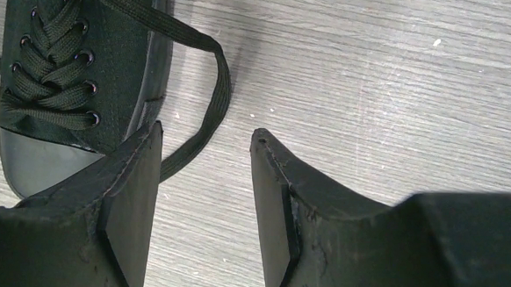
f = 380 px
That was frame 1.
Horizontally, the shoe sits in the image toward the left.
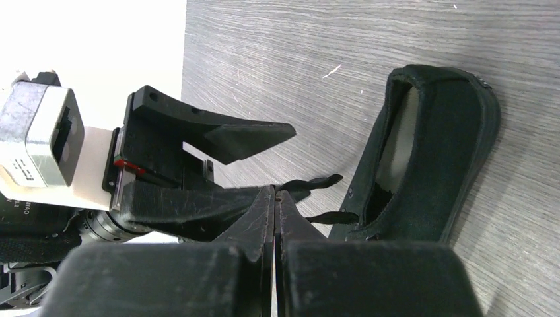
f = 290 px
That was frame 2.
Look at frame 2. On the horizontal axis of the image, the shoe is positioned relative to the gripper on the right.
